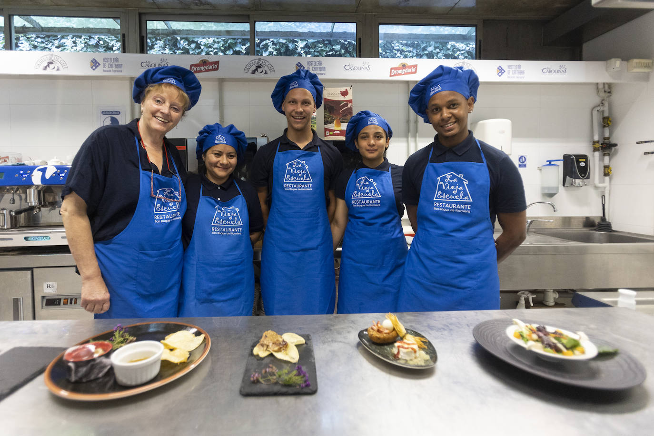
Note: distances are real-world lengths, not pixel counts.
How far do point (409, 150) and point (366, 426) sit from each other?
10.3 ft

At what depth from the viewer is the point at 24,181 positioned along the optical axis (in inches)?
94.9

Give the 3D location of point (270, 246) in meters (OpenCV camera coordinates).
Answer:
(-0.35, 0.18, 2.11)

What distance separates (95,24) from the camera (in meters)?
3.53

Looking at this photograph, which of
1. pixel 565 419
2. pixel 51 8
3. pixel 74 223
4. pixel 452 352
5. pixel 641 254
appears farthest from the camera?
pixel 51 8

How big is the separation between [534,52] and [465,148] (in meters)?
3.21

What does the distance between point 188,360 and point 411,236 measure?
2.18m

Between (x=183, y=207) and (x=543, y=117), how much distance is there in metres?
3.60

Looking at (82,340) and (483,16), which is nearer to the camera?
(82,340)

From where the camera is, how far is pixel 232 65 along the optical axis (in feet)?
9.46

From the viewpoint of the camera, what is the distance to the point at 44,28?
11.3 ft

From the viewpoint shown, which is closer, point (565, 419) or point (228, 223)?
point (565, 419)

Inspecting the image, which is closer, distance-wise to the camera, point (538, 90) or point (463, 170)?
point (463, 170)

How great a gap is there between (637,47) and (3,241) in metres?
5.58

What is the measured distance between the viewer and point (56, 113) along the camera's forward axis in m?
3.15

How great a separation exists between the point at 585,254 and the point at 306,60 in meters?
2.77

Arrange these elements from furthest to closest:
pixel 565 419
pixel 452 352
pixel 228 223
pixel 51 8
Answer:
pixel 51 8 > pixel 228 223 > pixel 452 352 > pixel 565 419

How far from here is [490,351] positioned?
831 millimetres

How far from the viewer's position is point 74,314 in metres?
2.48

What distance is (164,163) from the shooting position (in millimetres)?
1644

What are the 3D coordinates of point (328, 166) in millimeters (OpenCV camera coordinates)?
(11, -327, 2184)

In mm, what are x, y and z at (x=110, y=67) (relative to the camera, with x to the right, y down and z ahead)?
(-1763, -1221, 2775)

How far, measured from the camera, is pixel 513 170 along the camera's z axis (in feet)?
5.16
